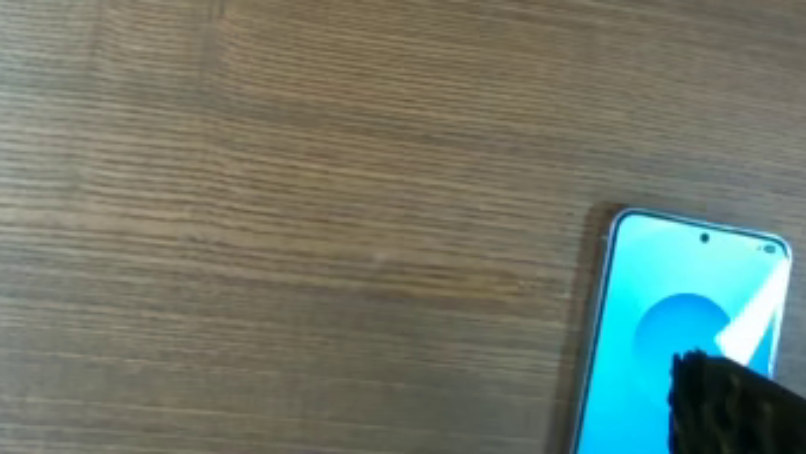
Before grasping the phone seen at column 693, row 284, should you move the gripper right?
yes

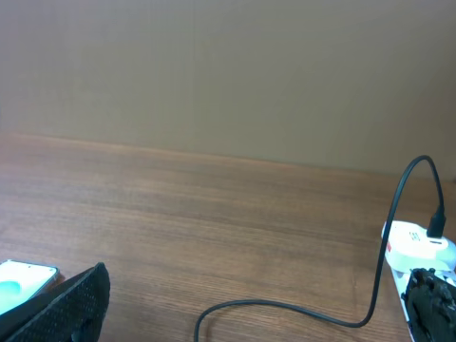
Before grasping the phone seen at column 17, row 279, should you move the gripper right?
no

